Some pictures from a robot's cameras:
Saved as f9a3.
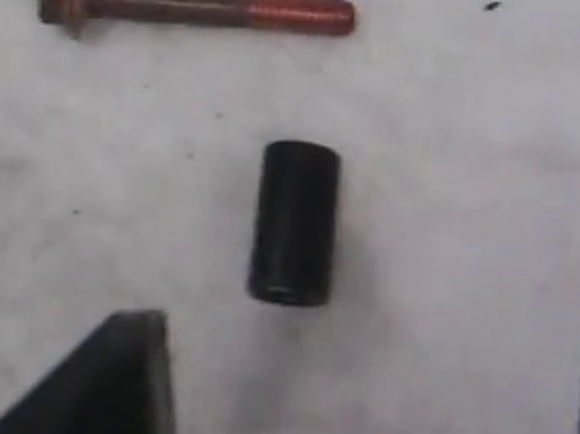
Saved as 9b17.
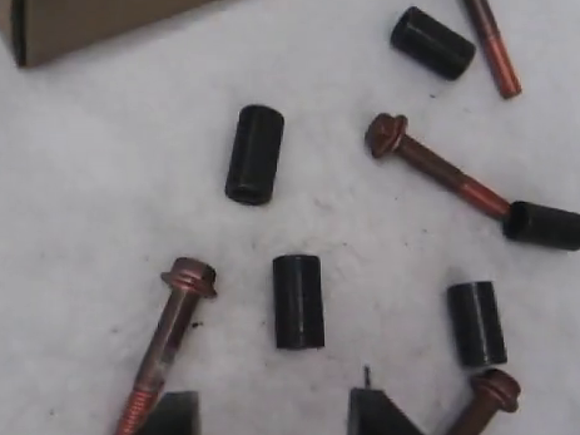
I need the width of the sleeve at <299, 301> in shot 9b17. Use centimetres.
1.7 cm.
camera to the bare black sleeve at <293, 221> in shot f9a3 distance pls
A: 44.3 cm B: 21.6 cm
B
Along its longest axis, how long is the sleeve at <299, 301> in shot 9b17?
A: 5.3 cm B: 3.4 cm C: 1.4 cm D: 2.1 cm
B
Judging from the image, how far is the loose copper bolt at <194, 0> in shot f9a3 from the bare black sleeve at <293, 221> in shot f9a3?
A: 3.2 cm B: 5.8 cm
B
